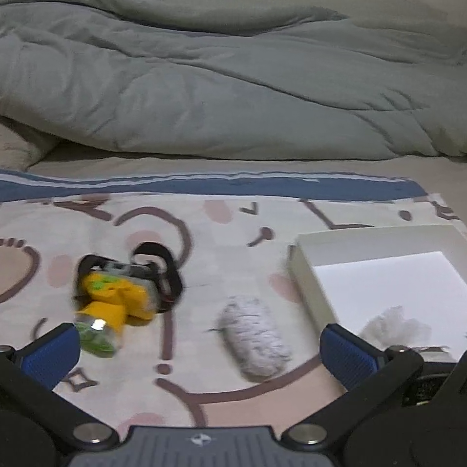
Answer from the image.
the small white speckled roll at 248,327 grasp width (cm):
4.6
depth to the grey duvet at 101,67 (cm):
58.9
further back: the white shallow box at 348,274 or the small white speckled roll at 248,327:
white shallow box
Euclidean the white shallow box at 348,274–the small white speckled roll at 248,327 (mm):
184
